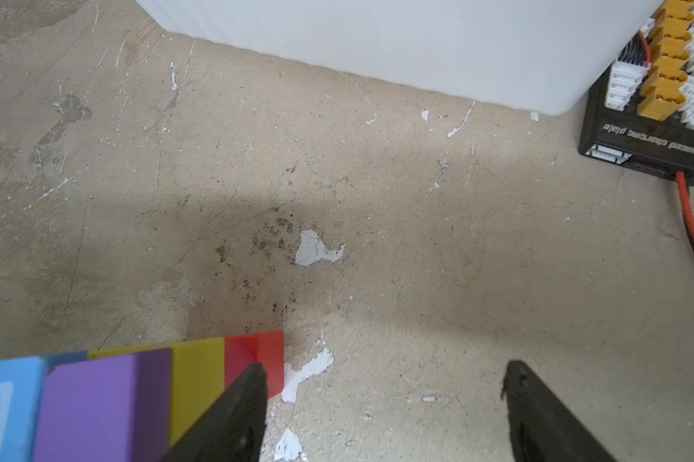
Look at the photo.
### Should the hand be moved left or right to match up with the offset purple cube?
left

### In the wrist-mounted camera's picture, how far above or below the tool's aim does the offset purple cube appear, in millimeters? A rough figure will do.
down by 6 mm

